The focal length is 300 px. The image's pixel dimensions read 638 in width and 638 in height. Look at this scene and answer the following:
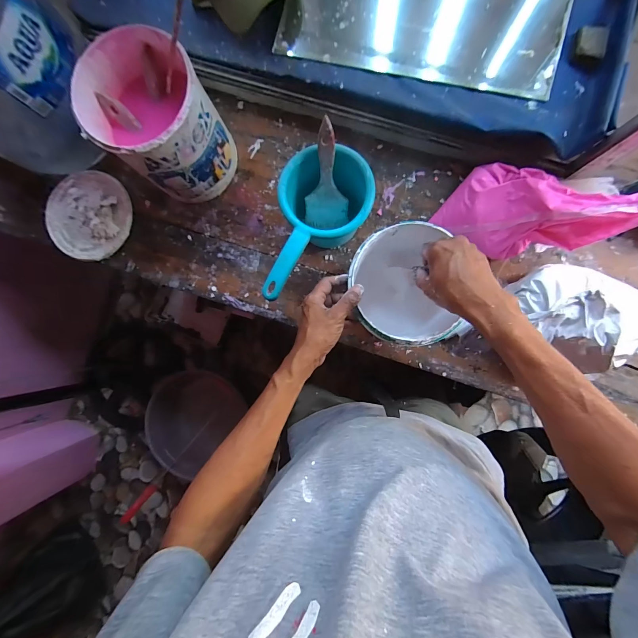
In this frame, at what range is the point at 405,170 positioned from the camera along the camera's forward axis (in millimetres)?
575

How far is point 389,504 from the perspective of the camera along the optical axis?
0.25 m

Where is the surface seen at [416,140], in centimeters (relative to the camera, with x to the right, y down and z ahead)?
(17.9, -32.8, 54.6)

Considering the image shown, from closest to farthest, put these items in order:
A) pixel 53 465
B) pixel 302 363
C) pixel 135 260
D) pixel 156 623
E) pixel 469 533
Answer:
pixel 156 623 → pixel 469 533 → pixel 302 363 → pixel 135 260 → pixel 53 465

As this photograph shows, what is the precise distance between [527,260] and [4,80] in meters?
0.88

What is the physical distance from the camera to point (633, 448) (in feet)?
0.80

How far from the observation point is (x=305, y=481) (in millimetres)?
294

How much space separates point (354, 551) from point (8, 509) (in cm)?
139.4

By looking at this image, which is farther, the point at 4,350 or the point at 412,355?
the point at 4,350

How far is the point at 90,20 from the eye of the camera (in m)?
0.60

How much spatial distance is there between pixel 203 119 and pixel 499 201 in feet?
1.64

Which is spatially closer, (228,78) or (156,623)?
(156,623)

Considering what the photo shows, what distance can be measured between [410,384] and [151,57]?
1112 mm

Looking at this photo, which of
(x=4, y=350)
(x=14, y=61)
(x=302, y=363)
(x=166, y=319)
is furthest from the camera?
(x=166, y=319)

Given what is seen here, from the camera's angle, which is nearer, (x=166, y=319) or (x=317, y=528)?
(x=317, y=528)

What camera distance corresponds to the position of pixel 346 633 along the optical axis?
0.16 metres

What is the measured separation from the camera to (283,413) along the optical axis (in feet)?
1.17

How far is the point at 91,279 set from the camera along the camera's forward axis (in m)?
1.32

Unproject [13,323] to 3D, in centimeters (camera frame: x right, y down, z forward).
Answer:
(-103.6, 1.5, 100.9)

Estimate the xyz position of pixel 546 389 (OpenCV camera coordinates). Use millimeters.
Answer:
(213, 66, 278)

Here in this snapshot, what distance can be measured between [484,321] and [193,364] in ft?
4.29

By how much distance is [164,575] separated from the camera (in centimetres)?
24.7

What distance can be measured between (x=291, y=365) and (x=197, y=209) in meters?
0.44
